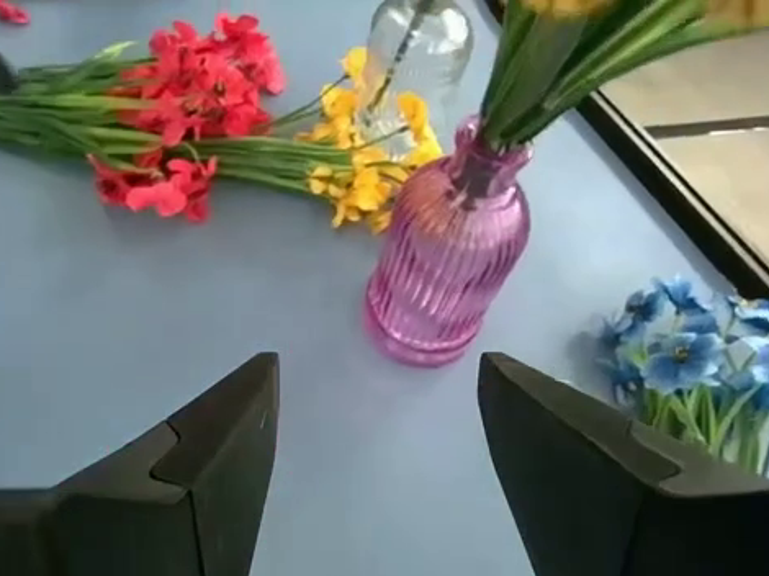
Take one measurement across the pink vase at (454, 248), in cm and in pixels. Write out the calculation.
True size ≈ 5.5 cm
Opposite edges: (391, 215), (507, 276)
Size in pixels = √((507 - 391)² + (276 - 215)²) = 131 px
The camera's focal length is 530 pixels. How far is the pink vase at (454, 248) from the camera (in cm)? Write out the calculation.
Depth = focal length · true size / size in pixels = 530 · 5.5 / 131 = 22.3 cm
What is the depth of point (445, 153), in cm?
39.2
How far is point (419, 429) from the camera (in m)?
0.26
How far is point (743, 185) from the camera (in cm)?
178.8
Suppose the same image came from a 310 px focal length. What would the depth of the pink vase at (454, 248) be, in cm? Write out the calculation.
Depth = focal length · true size / size in pixels = 310 · 5.5 / 131 = 13.0 cm
